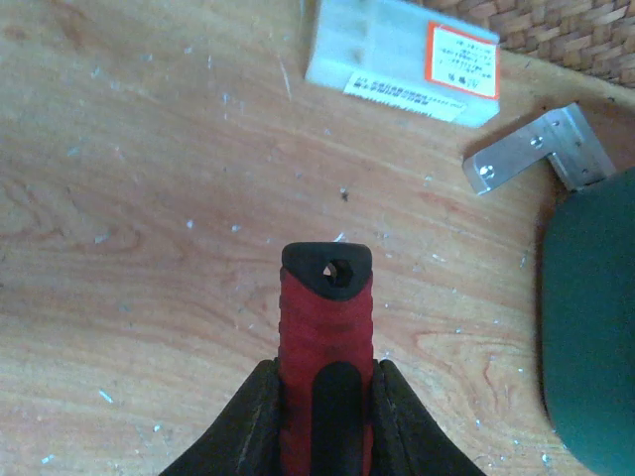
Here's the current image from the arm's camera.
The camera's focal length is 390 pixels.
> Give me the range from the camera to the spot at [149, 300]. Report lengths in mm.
About 150 mm
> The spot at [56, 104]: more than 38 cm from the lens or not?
Nope
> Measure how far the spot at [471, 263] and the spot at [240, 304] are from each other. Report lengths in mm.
About 114 mm
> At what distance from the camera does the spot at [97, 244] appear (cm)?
About 14.9 cm
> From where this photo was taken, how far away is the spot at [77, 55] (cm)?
About 16.0 cm
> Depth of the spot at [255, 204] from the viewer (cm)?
About 16.9 cm
